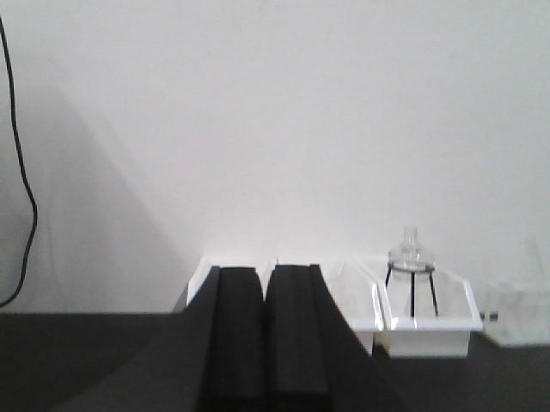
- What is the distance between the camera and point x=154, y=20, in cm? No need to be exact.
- It's 82 cm away.
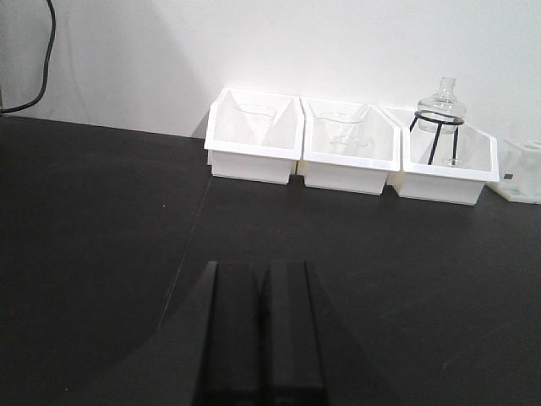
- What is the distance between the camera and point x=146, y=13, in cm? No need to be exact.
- It's 79 cm away.
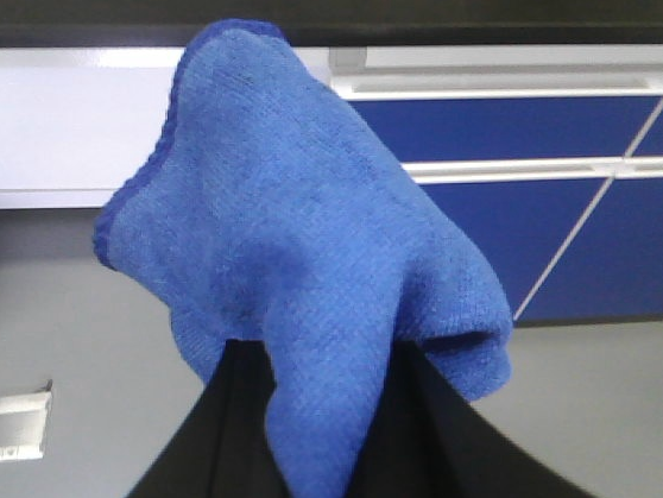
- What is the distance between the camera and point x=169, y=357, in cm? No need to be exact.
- It's 120 cm away.
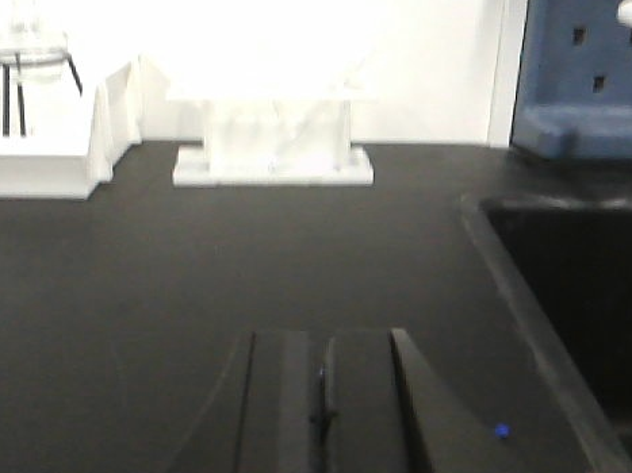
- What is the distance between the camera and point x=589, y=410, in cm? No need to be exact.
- It's 40 cm away.
